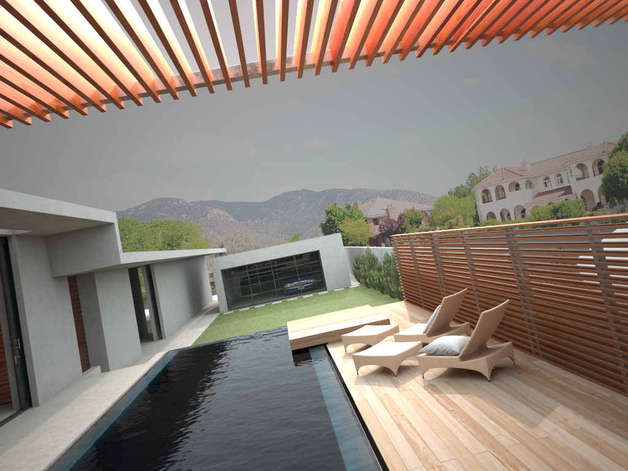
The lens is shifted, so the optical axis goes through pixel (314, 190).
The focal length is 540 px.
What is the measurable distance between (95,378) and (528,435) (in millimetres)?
10003

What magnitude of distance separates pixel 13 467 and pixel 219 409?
8.58ft

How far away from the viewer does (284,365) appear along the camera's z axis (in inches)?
375

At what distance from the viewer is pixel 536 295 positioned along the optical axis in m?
6.65

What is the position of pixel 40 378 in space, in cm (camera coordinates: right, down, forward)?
(-526, 361, 1040)

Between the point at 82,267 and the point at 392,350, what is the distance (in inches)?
293

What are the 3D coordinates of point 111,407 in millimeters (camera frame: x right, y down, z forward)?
(-3343, 3587, 8938)

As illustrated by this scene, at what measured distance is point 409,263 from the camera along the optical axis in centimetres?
1289

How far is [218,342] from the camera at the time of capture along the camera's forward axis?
13567 mm

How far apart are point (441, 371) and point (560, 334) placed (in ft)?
5.51

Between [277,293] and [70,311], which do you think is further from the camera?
[277,293]

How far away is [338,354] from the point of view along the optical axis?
9461 millimetres

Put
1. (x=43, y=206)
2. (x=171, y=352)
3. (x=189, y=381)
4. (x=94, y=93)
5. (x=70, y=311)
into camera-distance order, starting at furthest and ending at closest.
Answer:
(x=171, y=352), (x=70, y=311), (x=189, y=381), (x=43, y=206), (x=94, y=93)

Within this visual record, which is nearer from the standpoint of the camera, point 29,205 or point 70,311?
point 29,205

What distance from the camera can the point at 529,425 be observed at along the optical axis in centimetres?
499

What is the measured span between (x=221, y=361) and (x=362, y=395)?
4.94 meters

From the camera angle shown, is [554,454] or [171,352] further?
[171,352]

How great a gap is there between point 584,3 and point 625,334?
3.37 metres

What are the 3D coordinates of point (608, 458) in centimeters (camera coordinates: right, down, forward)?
(223, 204, 412)

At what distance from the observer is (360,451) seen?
519 cm

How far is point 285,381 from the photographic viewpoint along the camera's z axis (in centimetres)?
841

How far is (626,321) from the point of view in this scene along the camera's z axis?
5173 millimetres

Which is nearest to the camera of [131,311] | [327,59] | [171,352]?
[327,59]
